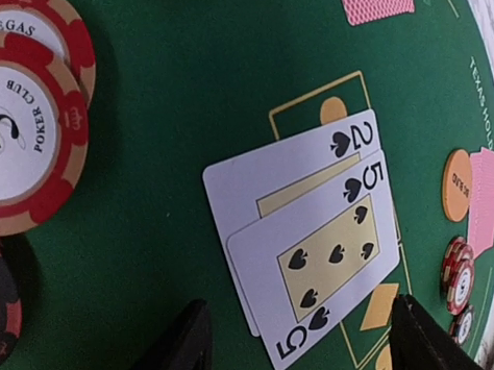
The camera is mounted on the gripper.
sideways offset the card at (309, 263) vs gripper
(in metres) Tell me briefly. Close to 0.003 m right.
